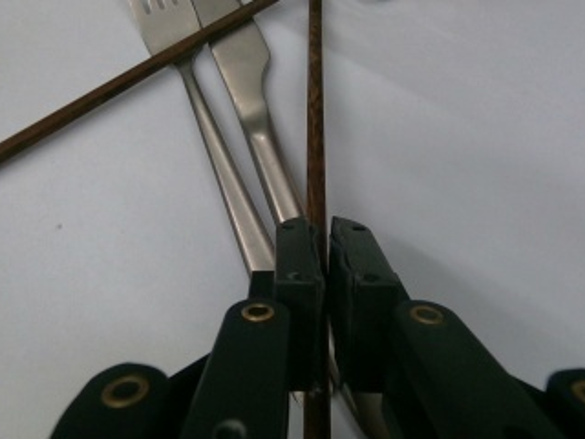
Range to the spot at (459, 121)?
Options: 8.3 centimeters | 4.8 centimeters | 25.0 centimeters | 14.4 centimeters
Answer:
14.4 centimeters
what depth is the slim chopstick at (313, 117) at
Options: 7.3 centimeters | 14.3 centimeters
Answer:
14.3 centimeters
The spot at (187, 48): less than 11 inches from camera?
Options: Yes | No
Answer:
Yes
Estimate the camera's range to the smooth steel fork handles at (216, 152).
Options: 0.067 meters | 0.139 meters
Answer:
0.139 meters
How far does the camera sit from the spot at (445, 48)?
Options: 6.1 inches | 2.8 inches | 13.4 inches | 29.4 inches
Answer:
6.1 inches
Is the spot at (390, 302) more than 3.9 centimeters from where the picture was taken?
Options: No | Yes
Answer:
Yes
